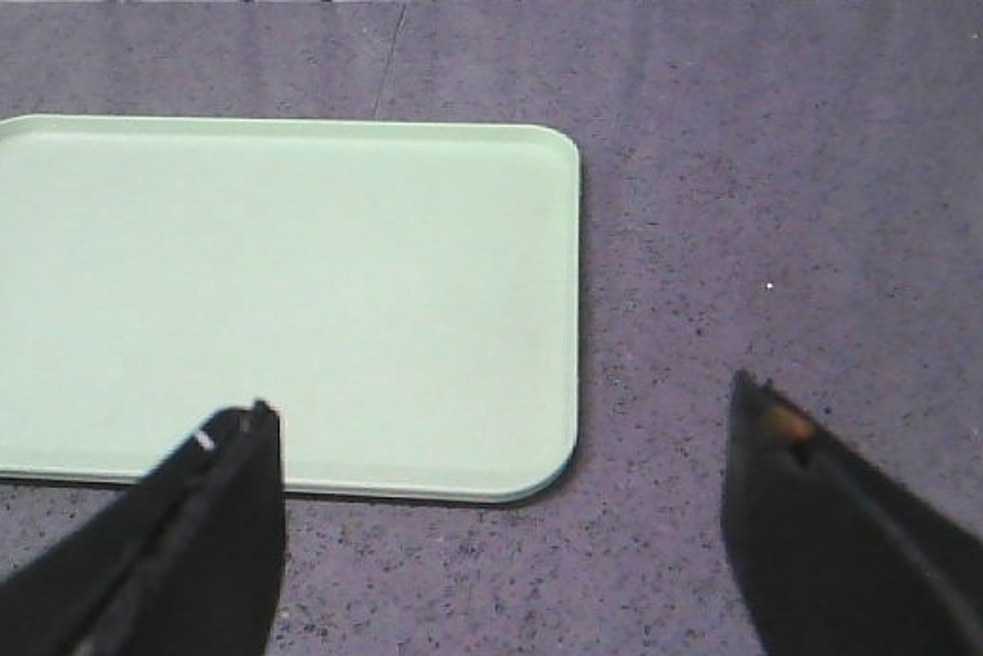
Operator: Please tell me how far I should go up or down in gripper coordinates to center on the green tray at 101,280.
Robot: Down 13.0 cm.
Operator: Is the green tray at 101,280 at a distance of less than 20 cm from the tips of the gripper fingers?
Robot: No.
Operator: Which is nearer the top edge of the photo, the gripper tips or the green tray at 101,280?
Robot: The green tray at 101,280.
